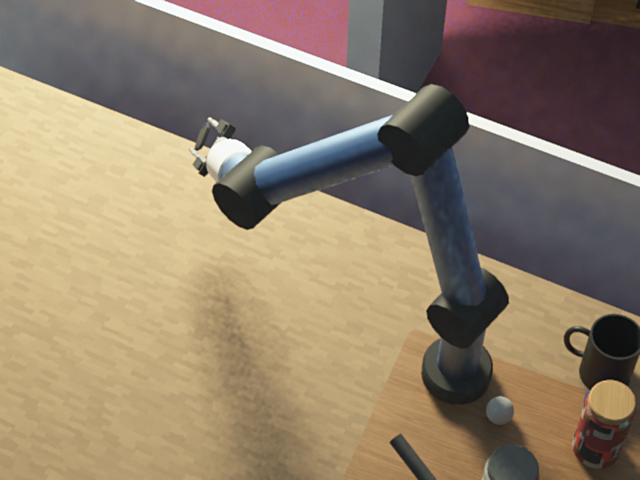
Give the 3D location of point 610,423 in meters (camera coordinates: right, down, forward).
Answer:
(0.416, 0.263, 2.144)

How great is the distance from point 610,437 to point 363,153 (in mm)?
569

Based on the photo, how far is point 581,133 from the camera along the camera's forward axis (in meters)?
3.535

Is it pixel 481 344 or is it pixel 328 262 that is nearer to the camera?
pixel 481 344

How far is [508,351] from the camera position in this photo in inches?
93.57

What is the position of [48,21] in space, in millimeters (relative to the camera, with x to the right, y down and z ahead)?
(-507, -408, 2800)

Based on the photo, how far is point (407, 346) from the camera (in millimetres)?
2379

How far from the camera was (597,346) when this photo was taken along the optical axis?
7.738 feet

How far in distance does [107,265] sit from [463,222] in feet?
2.247

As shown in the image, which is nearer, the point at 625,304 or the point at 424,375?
the point at 424,375

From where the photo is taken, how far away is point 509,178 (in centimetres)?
253.9

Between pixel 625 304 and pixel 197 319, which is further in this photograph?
pixel 625 304

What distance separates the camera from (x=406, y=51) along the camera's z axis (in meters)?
3.349

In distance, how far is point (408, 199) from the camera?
2714 mm

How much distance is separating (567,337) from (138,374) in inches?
26.38

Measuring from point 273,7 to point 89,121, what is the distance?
1.216m

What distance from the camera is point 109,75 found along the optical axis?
2.844m

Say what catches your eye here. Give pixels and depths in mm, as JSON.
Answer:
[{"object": "ball", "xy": [500, 410], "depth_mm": 2268}]
